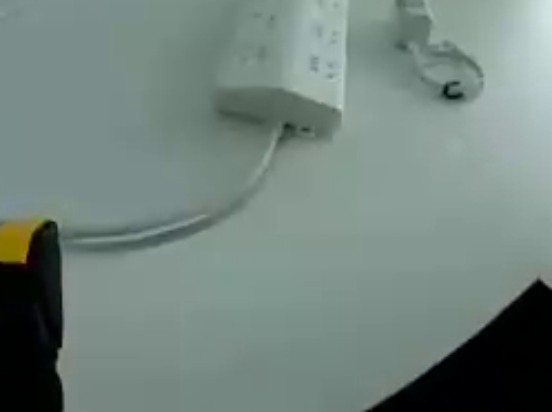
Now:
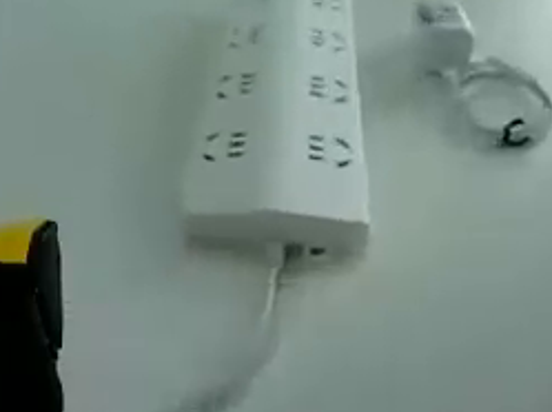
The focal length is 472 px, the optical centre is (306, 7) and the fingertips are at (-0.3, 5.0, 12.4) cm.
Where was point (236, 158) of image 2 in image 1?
[259, 60]
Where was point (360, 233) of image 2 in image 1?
[336, 121]
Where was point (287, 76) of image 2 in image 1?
[299, 18]
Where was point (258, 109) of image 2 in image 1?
[277, 34]
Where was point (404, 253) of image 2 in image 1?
[362, 147]
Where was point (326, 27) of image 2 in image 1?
out of view
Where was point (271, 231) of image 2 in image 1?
[277, 110]
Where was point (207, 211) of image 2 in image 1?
[236, 86]
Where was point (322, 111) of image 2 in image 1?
[320, 44]
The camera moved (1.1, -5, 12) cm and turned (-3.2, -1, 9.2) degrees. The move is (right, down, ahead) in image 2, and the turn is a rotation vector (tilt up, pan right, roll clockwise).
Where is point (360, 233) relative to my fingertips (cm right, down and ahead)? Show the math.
Same point in image 1: (336, 121)
Lens distortion: too large to triangulate
Estimated depth ≈ 20.2 cm
Right of the camera ≈ 2.5 cm
Down from the camera ≈ 10.6 cm
Offset = (right, down, depth) - fingertips = (2.5, 10.6, 20.2) - (-0.3, 5.0, 12.4) = (2.8, 5.6, 7.8) cm
Is that point where the fingertips would close? no
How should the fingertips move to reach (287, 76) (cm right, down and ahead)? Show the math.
Same point in image 1: (299, 18)
Lens distortion: small
With the camera's turn undone = (299, 18) rotated by (3.2, 1, -9.2) degrees = (307, -8)
Disparity in y = -8 - 76 = -84 px
Pixels from centre = -8 - 7 = -15 px
Depth = (focal length · move down - pixels from centre · move ahead) / disparity = (472 · (-5) - (-15) · 12) / (-84) = (-2360 - (-180)) / (-84) = -2180 / (-84) = 26.0 cm
Right of the camera = (x - centre x) · depth / focal length = (287 - 306) · 26.0 / 472 = -1.0 cm
Down from the camera = (y - centre y) · depth / focal length = (76 - 7) · 26.0 / 472 = 3.8 cm
Offset = (right, down, depth) - fingertips = (-1.0, 3.8, 26.0) - (-0.3, 5.0, 12.4) = (-0.7, -1.2, 13.6) cm
Is that point where the fingertips would close? no
